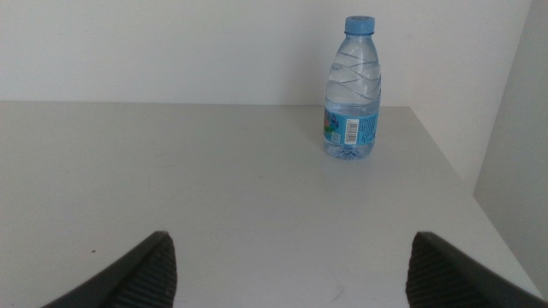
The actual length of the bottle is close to 167 millimeters.
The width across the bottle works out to 62 millimeters.
